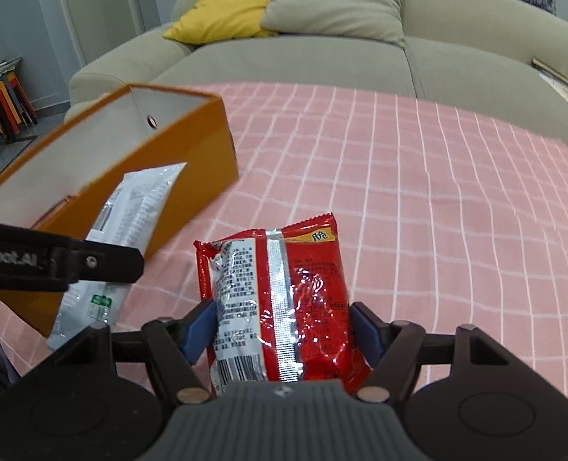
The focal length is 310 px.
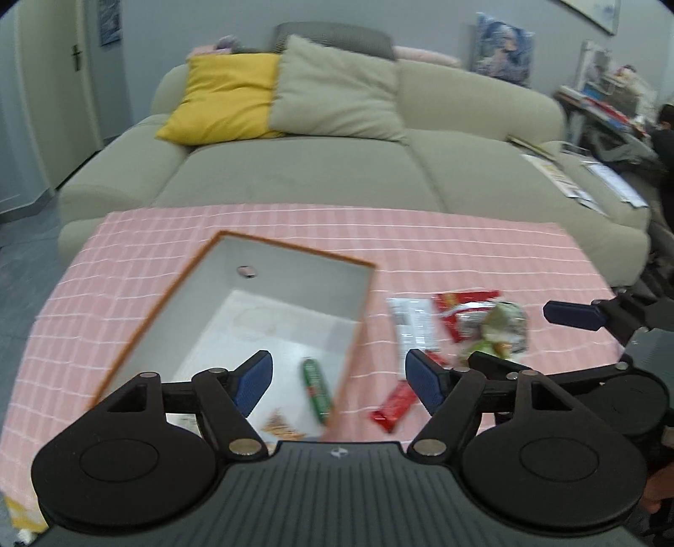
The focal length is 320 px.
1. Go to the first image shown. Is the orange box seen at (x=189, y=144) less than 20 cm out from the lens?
nope
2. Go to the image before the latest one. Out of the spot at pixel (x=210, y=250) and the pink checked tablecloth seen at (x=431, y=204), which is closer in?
The spot at pixel (x=210, y=250) is in front.
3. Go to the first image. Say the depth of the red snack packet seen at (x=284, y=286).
13.1 cm or so.
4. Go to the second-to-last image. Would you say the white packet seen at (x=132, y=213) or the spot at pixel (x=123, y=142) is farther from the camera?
I'd go with the spot at pixel (x=123, y=142).
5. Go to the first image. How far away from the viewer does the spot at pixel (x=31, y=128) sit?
Approximately 182.4 cm.
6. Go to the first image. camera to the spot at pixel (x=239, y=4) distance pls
82.4 cm.
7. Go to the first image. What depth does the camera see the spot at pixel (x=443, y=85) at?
Roughly 55.7 cm.
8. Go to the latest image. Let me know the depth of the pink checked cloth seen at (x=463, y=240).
59.2 cm or so.
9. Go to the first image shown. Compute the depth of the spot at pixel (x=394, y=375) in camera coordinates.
It's 6.3 cm away.
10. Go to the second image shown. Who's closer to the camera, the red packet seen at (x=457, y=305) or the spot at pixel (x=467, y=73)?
The nearer one is the red packet seen at (x=457, y=305).
